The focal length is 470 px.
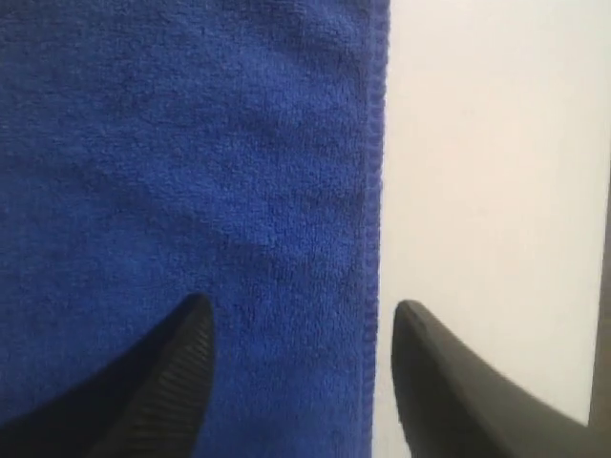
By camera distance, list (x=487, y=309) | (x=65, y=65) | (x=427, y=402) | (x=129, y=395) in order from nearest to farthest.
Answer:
(x=129, y=395)
(x=427, y=402)
(x=65, y=65)
(x=487, y=309)

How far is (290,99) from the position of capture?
152 mm

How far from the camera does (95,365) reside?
0.15 m

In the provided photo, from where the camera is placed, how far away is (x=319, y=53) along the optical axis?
0.15 meters

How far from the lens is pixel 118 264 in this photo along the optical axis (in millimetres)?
145

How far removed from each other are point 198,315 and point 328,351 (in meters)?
0.07

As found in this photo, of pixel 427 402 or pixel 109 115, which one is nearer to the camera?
pixel 427 402

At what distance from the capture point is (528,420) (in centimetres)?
7.0

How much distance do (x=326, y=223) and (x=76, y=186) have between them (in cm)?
7.8

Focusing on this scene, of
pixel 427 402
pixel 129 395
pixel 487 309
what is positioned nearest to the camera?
pixel 129 395

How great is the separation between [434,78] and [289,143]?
2.25 inches

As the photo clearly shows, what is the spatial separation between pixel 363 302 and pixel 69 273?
0.312 feet

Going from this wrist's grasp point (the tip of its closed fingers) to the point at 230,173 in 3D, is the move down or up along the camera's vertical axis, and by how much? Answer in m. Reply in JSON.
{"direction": "up", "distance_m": 0.044}

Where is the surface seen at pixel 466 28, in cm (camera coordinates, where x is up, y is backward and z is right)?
(6.4, -16.6, 5.7)

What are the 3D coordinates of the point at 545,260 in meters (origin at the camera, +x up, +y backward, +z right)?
(-0.019, -0.184, 0.093)

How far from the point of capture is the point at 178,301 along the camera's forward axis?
0.494 feet

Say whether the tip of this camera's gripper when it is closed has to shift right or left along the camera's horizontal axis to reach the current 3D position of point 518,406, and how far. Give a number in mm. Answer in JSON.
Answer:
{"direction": "right", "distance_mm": 34}

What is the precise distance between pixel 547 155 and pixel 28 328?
186mm

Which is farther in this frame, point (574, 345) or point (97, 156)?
point (574, 345)

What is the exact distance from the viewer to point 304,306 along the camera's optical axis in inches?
6.34

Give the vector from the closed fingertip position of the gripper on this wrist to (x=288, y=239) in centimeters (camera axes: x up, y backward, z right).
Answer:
(2.2, -3.6, -0.5)

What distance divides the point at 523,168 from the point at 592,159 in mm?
31

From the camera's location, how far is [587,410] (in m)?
0.20

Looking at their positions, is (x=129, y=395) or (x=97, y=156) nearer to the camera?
(x=129, y=395)

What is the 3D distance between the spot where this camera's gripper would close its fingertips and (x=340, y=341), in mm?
49

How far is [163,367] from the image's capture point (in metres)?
0.08

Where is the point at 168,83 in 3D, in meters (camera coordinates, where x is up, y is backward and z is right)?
(0.039, -0.143, -0.041)
